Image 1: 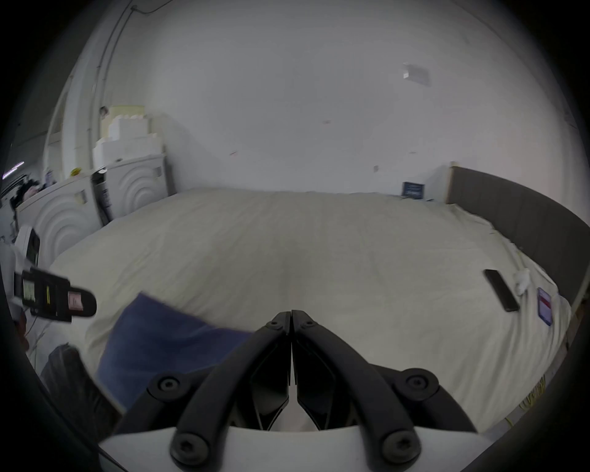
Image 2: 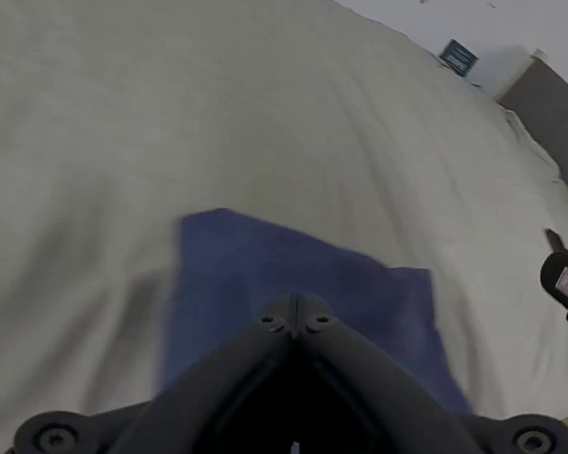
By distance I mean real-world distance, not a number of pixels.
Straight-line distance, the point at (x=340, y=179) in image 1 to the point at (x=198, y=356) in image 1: 45.5 inches.
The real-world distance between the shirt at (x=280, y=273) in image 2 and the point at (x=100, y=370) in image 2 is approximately 5.5 inches.
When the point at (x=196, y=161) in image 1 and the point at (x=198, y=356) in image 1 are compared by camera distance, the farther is the point at (x=196, y=161) in image 1.
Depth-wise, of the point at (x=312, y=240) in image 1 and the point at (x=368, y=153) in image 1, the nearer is the point at (x=312, y=240) in image 1.
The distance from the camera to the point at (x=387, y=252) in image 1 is 16.0 inches.
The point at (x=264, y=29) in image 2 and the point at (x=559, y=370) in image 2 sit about 26.9 inches from each other.
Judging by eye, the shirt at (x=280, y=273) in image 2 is 10.1 inches from the camera.
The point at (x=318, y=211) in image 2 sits 12.5 inches from the camera.
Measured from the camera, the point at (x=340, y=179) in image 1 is 43.4 inches away.
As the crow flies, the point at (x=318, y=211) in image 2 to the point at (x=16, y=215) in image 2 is 9.5 inches.
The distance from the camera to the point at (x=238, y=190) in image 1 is 44.7 inches.
